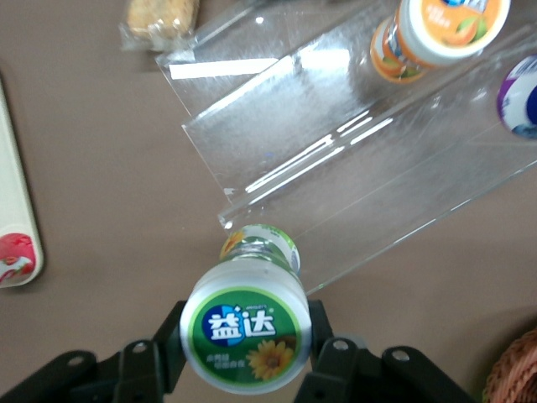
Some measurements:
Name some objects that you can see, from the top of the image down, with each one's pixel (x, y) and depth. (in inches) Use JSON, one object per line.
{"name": "wrapped biscuit", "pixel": [157, 25], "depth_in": 11.6}
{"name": "clear plastic tray", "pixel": [250, 36], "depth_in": 13.3}
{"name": "clear plastic tray", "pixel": [349, 162], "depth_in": 8.6}

